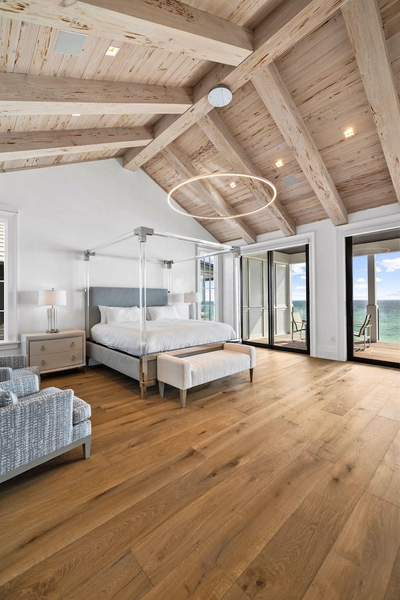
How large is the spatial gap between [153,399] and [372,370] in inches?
139

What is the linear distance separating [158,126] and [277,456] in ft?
15.2

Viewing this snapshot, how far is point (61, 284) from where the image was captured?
15.4 ft

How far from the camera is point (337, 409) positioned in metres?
2.86

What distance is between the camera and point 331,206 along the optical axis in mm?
4691

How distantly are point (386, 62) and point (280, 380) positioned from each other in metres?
3.77

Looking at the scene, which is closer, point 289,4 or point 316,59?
point 289,4

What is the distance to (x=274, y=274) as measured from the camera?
20.8 ft

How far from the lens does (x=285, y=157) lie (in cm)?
443

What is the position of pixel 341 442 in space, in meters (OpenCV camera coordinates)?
(1.15, 1.16, 2.21)

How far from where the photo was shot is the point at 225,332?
4.21m

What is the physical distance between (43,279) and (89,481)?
3.63 meters

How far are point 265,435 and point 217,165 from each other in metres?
4.65

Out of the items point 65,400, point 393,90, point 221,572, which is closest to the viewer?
point 221,572

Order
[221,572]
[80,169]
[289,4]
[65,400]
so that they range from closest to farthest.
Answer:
1. [221,572]
2. [65,400]
3. [289,4]
4. [80,169]

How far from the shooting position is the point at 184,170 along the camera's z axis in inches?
204

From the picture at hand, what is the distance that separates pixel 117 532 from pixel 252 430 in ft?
4.41

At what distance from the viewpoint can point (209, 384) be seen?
3697 millimetres

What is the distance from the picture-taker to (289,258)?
20.4 ft

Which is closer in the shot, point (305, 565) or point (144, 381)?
point (305, 565)

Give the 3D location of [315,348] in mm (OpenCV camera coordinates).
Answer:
(2303, 967, 5422)

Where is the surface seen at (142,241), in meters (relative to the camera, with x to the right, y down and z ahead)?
(-0.68, -0.69, 3.22)

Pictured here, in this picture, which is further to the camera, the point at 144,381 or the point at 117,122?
the point at 117,122
